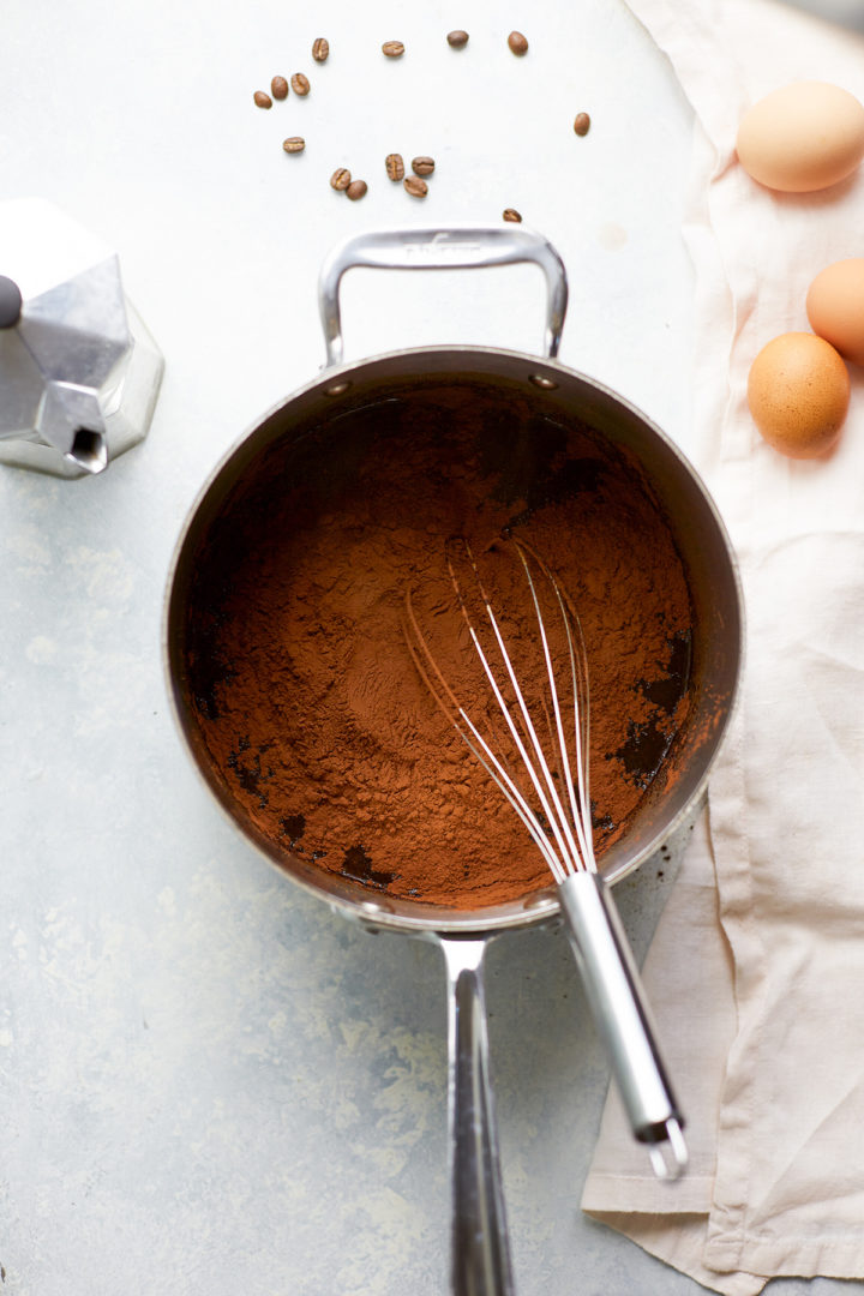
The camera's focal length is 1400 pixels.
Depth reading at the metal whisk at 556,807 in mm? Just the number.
537
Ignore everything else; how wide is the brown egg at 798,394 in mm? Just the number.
41
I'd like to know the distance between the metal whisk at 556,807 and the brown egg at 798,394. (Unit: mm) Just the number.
194
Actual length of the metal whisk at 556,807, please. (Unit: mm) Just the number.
260
